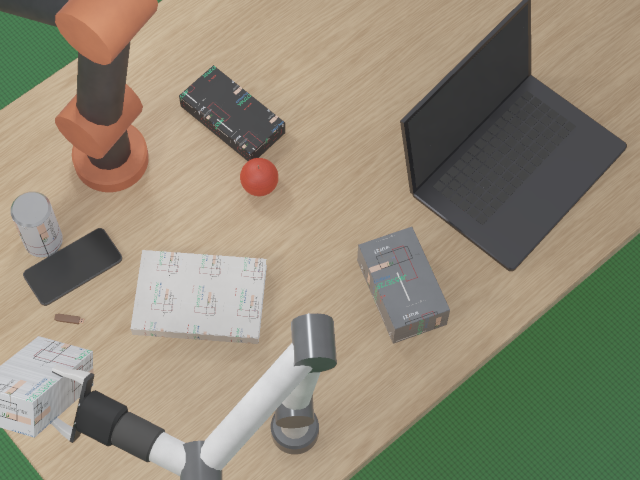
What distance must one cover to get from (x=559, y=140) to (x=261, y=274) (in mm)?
583

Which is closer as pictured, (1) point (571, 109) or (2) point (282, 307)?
(2) point (282, 307)

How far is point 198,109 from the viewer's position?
7.869ft

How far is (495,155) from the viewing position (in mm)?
2389

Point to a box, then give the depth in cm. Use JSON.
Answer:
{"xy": [38, 385], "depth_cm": 188.9}

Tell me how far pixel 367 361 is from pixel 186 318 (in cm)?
30.4

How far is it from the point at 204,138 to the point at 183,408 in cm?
50.1

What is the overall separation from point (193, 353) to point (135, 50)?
606 millimetres

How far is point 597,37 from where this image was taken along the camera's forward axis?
251.3cm

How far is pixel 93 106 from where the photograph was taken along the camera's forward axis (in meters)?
2.14

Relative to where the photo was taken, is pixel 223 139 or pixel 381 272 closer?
pixel 381 272

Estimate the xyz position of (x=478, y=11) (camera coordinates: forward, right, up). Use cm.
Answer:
(253.8, 29.4, 42.4)

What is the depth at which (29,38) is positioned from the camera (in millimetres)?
3399

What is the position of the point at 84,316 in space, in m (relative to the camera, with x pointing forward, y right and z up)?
(2.267, -0.391, -0.127)

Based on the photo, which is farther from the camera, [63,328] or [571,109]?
[571,109]

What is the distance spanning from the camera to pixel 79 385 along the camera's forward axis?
6.453 feet

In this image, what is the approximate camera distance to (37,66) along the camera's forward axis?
11.032 ft

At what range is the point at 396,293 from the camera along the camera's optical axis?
7.271 ft
